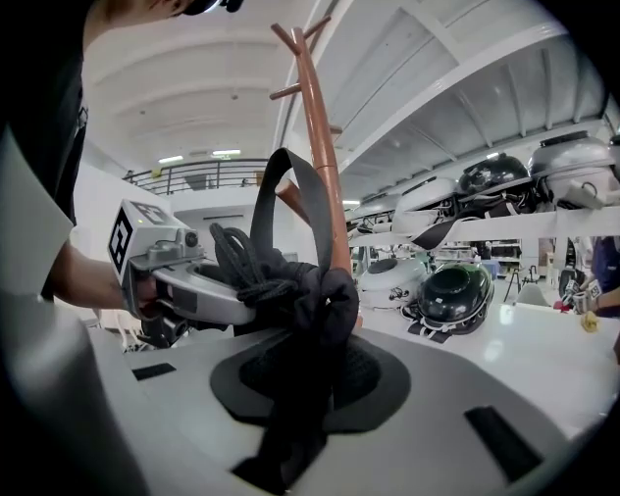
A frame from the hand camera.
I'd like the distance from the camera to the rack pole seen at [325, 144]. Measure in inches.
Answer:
Approximately 7.2 in.
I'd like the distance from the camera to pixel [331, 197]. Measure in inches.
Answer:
Approximately 7.3 in.
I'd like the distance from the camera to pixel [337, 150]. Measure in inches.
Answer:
Approximately 86.2 in.
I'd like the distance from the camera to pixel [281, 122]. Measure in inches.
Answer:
Approximately 60.2 in.
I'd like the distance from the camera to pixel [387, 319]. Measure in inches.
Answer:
Approximately 26.4 in.
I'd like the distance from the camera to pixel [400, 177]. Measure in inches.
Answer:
Approximately 39.3 in.
